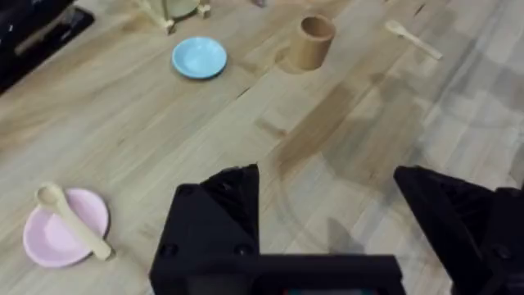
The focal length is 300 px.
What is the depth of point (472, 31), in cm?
56.4
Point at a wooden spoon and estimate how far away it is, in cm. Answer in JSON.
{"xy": [73, 220], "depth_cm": 31.0}
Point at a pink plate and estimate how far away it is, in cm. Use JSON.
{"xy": [60, 236], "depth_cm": 30.9}
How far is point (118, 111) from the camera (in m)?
0.393
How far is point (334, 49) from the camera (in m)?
0.497
